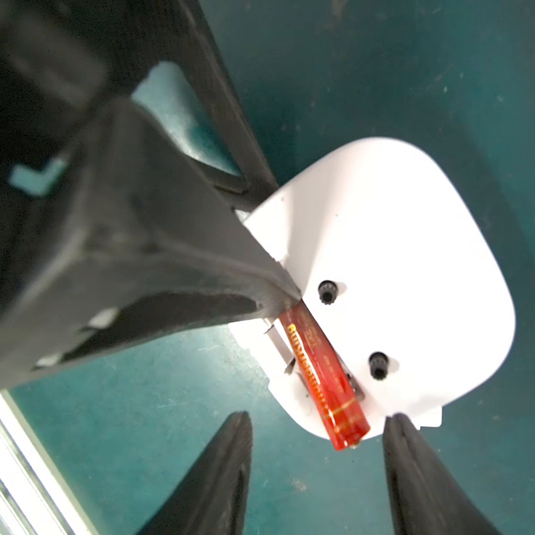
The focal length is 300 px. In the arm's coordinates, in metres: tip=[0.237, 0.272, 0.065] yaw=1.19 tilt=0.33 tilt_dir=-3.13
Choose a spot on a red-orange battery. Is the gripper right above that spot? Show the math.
Red-orange battery: pixel (322, 375)
Where the gripper would land: (324, 410)
Gap right in the picture ≈ -0.001 m
Gap up in the picture ≈ 0.010 m
Picture right, in the arm's axes = (cos(yaw), sin(yaw)) = (cos(1.19), sin(1.19)) = (0.372, 0.928)
Picture up, in the arm's axes = (-sin(yaw), cos(yaw)) = (-0.928, 0.372)
Move = gap right · picture right + gap up · picture up = -0.001 · (0.372, 0.928) + 0.010 · (-0.928, 0.372) = (-0.010, 0.003) m
Goal = tip + move = (0.237, 0.272) + (-0.010, 0.003) = (0.227, 0.275) m
Length of the move = √((-0.010)² + 0.003²) = 0.010 m
Lined up (within 0.02 m)? 0.010 < 0.02, so yes
